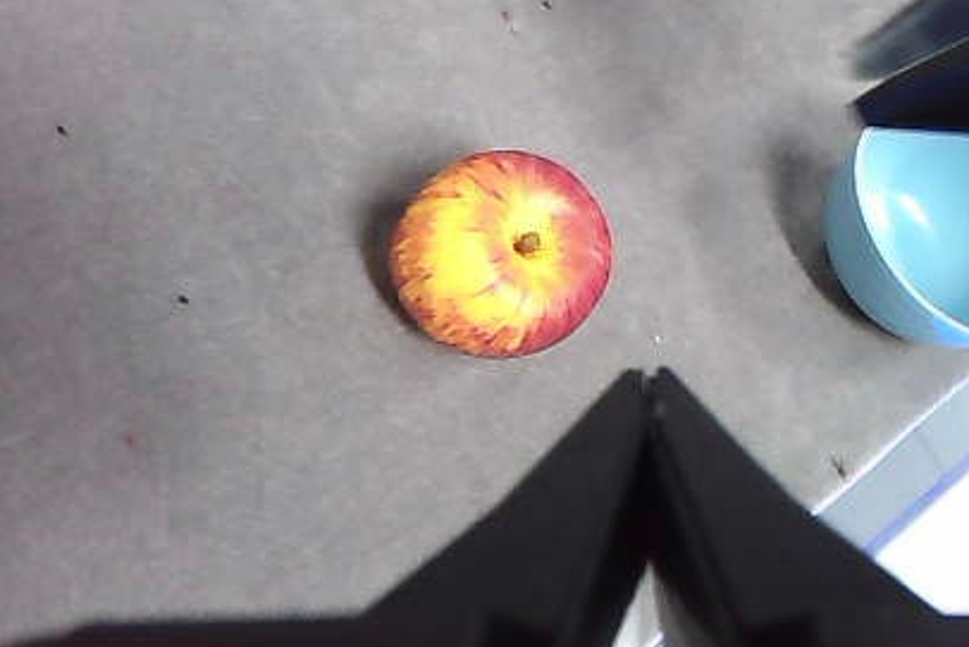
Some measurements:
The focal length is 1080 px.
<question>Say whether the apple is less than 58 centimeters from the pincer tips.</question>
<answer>yes</answer>
